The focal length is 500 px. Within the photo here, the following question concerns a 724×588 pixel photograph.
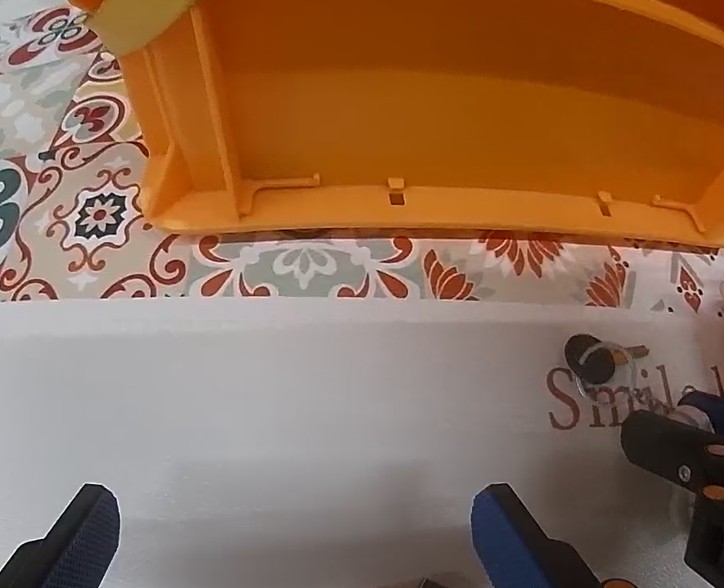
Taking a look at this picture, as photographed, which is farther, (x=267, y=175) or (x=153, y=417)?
(x=267, y=175)

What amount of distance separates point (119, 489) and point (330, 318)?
0.096m

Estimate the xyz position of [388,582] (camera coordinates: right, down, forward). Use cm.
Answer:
(1.0, 8.8, 13.7)

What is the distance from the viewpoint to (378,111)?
162mm

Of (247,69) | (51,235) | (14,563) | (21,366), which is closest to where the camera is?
(14,563)

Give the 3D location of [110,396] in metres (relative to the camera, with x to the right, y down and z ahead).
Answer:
(-0.089, 0.035, 0.160)

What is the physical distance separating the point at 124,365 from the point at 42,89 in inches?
8.34

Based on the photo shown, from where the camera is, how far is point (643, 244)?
218mm

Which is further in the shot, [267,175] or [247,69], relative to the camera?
[267,175]

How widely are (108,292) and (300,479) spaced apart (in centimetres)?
10.5

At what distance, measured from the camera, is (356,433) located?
162mm

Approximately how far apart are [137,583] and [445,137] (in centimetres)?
18.4

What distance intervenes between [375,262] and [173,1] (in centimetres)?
12.3

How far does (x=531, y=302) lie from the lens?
7.65 inches

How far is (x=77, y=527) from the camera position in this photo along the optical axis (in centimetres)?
7.9

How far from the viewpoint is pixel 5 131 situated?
0.231 metres

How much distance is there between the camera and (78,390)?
6.27 inches

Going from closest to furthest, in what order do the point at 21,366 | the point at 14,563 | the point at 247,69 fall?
1. the point at 14,563
2. the point at 247,69
3. the point at 21,366

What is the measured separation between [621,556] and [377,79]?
18.1 centimetres

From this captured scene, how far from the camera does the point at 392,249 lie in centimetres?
20.0

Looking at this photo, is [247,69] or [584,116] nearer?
[247,69]

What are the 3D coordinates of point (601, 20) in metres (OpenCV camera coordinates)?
(0.074, -0.084, 0.123)

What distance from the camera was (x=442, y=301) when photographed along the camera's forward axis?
19.0 centimetres
